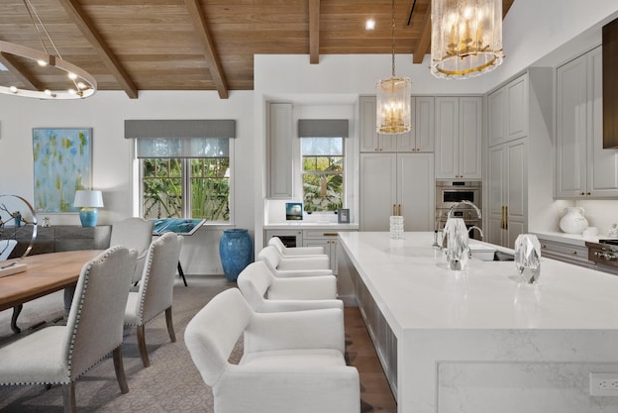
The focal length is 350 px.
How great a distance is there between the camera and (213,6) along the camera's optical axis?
4168 millimetres

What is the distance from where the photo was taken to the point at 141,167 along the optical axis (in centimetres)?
590

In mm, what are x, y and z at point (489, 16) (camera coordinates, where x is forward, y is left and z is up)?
(1867, -965, 1015)

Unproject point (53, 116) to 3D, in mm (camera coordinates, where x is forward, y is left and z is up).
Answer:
(5699, 4121, 1457)

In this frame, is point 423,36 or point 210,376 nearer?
point 210,376

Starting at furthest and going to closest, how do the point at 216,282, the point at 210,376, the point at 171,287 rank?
the point at 216,282 → the point at 171,287 → the point at 210,376

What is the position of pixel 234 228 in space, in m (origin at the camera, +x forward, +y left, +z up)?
(5.77, 1.22, -0.36)

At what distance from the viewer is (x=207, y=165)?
592cm

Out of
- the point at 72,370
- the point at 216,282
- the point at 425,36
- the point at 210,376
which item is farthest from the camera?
the point at 216,282

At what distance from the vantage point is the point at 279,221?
18.5ft

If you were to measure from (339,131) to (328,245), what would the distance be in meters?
1.86

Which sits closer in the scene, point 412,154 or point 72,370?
point 72,370

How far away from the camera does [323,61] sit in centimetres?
478

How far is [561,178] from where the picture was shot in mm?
3673

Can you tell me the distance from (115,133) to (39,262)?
11.1 ft

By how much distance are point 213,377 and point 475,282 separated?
1070mm

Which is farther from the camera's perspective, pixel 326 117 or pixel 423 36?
pixel 326 117

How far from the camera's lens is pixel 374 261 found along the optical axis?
1.98m

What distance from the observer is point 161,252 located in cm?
266

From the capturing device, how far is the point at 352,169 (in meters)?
5.53

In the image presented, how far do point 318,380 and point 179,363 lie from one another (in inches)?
79.4

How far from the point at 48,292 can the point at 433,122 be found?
4520mm

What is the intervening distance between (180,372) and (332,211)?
11.7 feet
